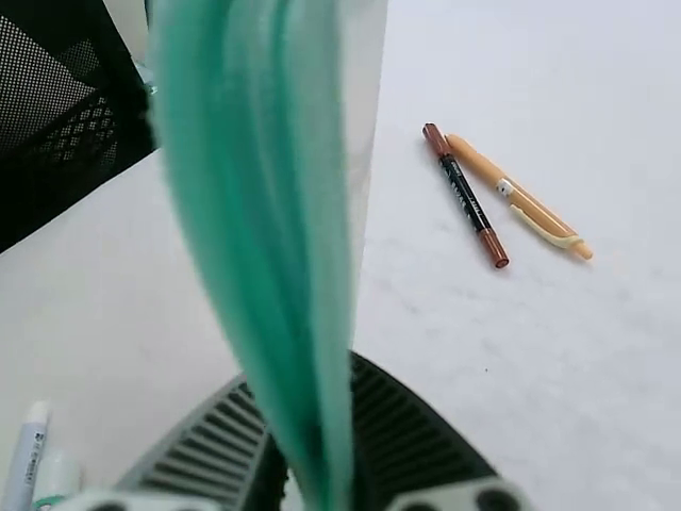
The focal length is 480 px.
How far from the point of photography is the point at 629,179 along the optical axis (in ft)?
1.038

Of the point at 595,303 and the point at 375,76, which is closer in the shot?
the point at 595,303

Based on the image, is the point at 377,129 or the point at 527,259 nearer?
the point at 527,259

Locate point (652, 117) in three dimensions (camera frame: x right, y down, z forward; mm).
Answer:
(229, -102, 355)

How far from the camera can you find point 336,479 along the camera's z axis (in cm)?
9.4

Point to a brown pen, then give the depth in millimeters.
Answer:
(465, 195), 327 millimeters

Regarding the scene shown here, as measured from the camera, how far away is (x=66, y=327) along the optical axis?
328 millimetres

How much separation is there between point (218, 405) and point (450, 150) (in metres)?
0.304

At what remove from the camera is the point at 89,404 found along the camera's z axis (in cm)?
28.3

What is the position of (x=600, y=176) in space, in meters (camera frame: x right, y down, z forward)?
(0.173, -0.053, 0.323)

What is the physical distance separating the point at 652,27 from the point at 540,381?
38.5 centimetres

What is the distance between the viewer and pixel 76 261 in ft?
1.219

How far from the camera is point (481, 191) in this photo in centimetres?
33.8

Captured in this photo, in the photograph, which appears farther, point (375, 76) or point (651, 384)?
point (375, 76)

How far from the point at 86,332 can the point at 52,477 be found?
96 millimetres

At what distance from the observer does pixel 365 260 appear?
0.315m

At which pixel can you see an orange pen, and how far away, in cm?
(516,199), 32.1 cm

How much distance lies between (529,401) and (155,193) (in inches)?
12.94

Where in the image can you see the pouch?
(266,213)

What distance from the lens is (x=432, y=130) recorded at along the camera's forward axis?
0.377 meters
